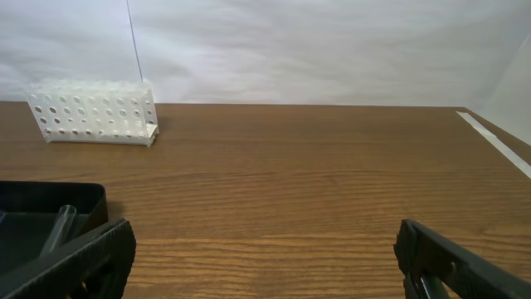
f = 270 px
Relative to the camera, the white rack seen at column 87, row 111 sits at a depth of 43 centimeters.
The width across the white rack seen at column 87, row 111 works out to 10 centimeters.
